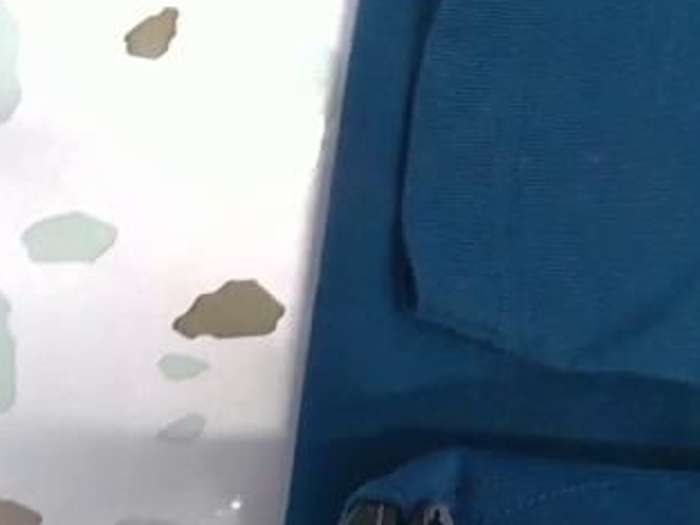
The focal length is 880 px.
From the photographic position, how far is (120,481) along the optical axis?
0.517 ft

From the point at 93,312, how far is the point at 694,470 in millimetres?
138

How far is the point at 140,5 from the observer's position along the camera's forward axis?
14.9cm

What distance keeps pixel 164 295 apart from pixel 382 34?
2.34 inches

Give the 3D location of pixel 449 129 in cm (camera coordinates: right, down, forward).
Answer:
(1.9, -2.4, 16.6)

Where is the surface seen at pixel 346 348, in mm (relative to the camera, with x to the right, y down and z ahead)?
(0, 16, 166)

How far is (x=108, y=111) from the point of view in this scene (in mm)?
150

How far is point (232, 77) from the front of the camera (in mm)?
155

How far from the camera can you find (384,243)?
166 mm

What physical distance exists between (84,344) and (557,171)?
0.094 meters

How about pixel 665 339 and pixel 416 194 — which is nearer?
pixel 416 194

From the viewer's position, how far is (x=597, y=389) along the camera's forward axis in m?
0.185

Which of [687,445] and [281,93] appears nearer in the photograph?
[281,93]

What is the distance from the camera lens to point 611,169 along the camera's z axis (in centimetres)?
17.8

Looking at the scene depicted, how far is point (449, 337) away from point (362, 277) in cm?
2.2

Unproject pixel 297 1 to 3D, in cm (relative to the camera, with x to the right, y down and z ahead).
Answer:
(-0.8, -4.4, 15.7)

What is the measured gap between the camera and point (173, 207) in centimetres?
15.5

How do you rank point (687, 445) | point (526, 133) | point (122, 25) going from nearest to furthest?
point (122, 25)
point (526, 133)
point (687, 445)

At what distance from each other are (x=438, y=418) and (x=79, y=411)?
0.220ft

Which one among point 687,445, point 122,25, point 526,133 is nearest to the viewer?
point 122,25

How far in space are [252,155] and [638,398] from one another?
9.9 centimetres

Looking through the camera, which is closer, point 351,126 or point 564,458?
point 351,126

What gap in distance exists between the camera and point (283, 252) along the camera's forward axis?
0.162 meters
